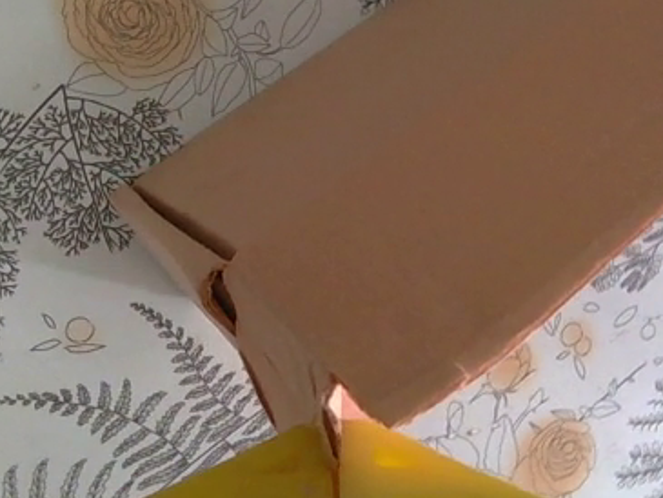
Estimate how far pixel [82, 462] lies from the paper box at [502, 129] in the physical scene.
0.154 m
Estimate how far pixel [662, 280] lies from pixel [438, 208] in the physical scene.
0.188 m
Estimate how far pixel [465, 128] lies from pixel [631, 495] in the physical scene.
0.200 m
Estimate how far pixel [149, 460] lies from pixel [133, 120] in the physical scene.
0.097 m
